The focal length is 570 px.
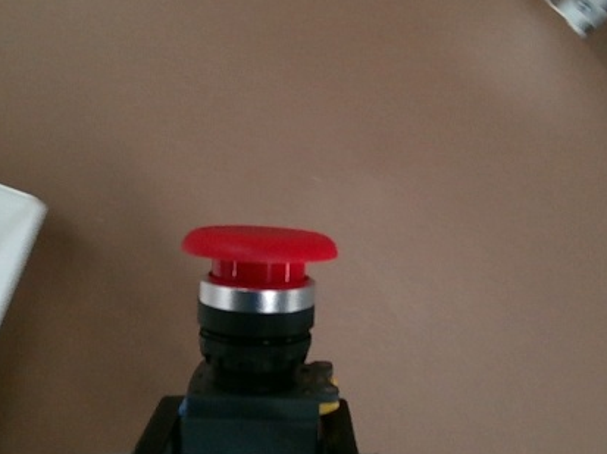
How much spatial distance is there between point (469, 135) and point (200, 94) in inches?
8.23

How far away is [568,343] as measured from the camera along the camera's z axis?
0.43 meters

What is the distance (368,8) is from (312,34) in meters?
0.05

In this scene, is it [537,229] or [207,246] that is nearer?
[207,246]

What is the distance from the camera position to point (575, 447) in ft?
1.41

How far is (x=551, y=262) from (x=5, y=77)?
1.444 ft

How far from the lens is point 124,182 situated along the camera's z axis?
0.43m

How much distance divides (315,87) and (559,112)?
0.19 m

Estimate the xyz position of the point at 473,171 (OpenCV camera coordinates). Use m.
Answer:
(0.131, -0.043, 0.440)

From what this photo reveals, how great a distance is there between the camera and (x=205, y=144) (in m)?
0.43

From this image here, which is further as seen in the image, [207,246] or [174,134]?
[174,134]

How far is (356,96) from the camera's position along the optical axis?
438 millimetres

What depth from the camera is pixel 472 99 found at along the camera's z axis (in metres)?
0.44

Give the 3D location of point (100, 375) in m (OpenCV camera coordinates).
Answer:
(-0.150, 0.110, 0.417)

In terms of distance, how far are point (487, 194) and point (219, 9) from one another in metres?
0.25

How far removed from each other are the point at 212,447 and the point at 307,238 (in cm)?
5.5

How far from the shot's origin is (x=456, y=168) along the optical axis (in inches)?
17.28

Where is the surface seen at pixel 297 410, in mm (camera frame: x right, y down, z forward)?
(-1, 42, 131)

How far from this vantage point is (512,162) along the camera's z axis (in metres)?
0.44

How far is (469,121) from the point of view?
1.446 ft

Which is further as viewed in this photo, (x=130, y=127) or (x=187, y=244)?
(x=130, y=127)
